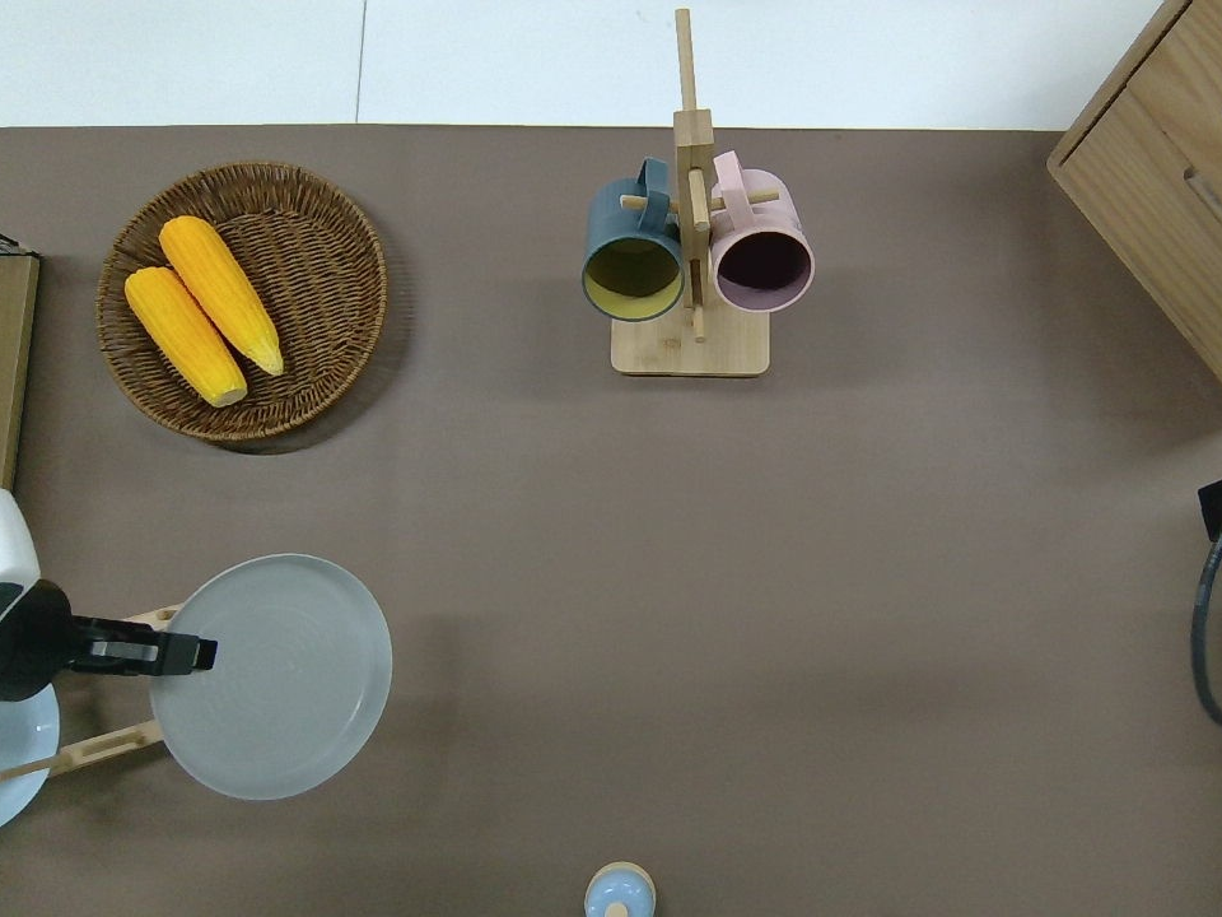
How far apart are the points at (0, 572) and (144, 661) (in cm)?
11.9
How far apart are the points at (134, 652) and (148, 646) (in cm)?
0.8
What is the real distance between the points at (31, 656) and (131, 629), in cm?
7.5
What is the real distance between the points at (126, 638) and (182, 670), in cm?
4.5
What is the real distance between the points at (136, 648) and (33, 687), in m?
0.053
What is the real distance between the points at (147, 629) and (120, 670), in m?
0.029
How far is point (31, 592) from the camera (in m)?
0.515
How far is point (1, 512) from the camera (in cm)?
47.0
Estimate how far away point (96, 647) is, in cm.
54.1
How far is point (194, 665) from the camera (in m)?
0.632
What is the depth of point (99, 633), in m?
0.541
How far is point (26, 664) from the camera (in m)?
0.504
